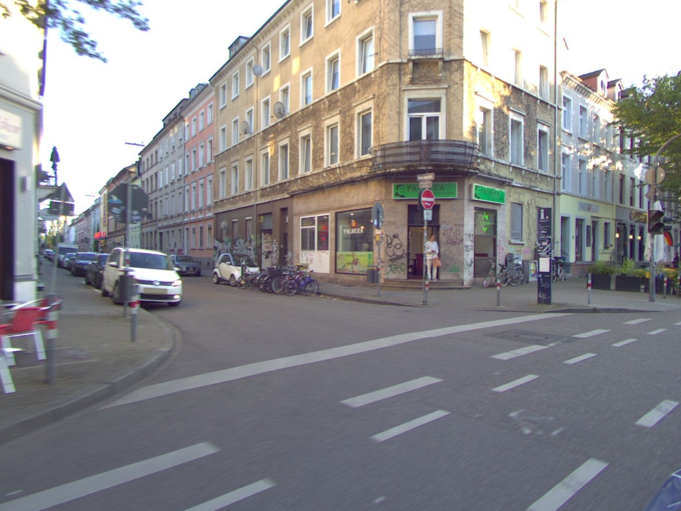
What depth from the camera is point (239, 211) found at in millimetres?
30818

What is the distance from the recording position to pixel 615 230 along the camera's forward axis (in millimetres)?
29236

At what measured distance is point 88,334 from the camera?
7677mm

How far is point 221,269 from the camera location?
21853 millimetres

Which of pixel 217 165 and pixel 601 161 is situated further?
pixel 217 165

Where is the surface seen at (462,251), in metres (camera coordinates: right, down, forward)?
(4.74, -0.14, 17.54)

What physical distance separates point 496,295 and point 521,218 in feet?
24.2

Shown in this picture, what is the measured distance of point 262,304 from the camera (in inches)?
506

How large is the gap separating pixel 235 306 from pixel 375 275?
5346mm

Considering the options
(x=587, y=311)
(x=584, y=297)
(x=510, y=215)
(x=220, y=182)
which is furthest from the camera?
(x=220, y=182)

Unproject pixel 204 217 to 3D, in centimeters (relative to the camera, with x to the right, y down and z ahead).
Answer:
(-1126, -308, 3661)

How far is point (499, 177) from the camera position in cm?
1879

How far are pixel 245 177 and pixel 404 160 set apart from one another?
52.3ft

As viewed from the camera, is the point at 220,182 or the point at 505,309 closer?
the point at 505,309

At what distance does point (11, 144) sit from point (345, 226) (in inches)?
543

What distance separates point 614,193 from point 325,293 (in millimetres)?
22266

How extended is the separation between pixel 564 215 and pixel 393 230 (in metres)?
12.6

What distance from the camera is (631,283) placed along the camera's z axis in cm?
1858

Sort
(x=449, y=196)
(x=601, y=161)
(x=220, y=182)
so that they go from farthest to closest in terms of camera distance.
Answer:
(x=220, y=182) → (x=601, y=161) → (x=449, y=196)

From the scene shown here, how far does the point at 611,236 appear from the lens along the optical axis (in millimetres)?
29127

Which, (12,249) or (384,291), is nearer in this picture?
(12,249)

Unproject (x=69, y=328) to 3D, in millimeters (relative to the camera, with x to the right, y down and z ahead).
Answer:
(-5145, 1324, 8332)

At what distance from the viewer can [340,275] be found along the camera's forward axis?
20.5m
